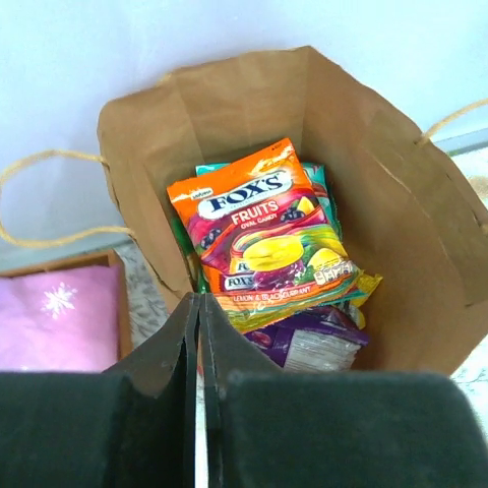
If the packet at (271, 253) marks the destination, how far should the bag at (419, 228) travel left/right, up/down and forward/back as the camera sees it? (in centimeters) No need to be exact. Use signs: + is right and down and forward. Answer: (-10, +2, +5)
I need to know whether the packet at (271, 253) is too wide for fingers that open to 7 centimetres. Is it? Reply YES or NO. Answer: YES
